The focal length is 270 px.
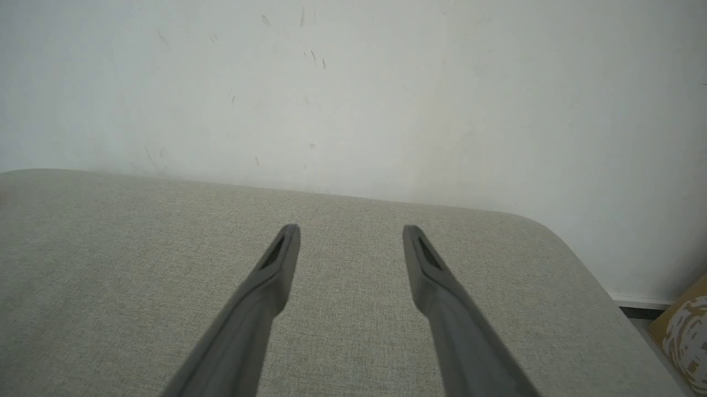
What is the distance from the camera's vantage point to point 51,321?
22.9 cm

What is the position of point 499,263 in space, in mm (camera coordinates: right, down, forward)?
(182, 83, 334)

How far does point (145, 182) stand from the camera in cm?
46.8

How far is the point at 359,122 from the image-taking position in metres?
0.516

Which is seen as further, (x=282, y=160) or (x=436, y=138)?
(x=282, y=160)

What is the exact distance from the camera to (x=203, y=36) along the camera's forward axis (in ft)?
1.526

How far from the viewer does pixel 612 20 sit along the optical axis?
38.0 centimetres

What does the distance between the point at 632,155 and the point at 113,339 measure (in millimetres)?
795

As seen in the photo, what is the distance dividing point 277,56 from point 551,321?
1.756ft

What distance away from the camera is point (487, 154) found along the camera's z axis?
52.0cm

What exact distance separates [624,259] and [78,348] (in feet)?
3.154

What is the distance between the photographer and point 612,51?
1.317ft

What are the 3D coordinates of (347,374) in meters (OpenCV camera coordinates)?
(-0.003, 0.140, 0.212)

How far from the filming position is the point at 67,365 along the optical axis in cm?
20.2

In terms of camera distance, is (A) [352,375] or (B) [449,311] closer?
(B) [449,311]

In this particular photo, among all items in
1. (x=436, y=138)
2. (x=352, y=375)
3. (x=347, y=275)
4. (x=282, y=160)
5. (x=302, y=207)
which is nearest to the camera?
(x=352, y=375)

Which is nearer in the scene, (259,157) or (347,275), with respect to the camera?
(347,275)

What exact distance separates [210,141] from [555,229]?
0.778m

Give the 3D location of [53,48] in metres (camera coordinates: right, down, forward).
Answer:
(-0.600, -0.300, 0.509)

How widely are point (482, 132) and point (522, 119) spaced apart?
6.9 cm

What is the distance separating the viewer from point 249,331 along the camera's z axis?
6.8 centimetres

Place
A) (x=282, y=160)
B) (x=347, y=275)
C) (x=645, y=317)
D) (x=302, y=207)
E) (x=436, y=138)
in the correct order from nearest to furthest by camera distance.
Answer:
(x=347, y=275), (x=302, y=207), (x=436, y=138), (x=282, y=160), (x=645, y=317)

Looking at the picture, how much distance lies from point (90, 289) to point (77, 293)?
0.011 metres
